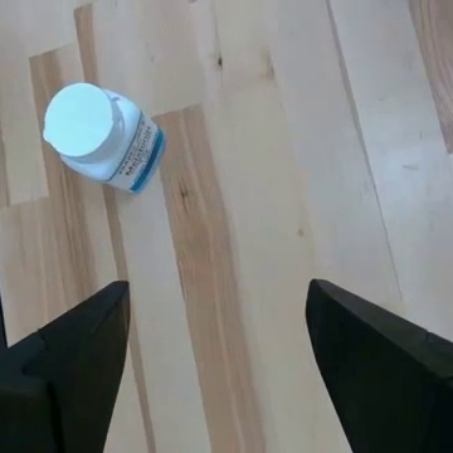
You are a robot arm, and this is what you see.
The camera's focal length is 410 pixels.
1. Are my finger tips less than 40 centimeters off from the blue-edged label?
yes
